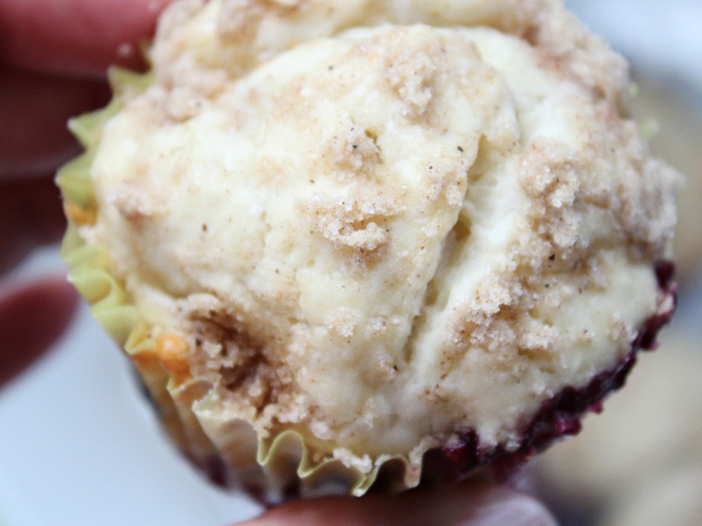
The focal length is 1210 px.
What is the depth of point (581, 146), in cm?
13.5
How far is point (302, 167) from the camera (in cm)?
13.2
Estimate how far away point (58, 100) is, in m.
0.201
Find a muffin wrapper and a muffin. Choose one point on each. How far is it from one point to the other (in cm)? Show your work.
Muffin wrapper: pixel (287, 446), depth ~ 13.7 cm
Muffin: pixel (374, 217), depth ~ 12.8 cm
Difference across the image ~ 2.8 cm
Depth difference = 13.7 - 12.8 = 0.9 cm
Straight-line distance = sqrt(difference across the image**2 + depth difference**2) = sqrt(2.8**2 + 0.9**2) = 2.9 cm
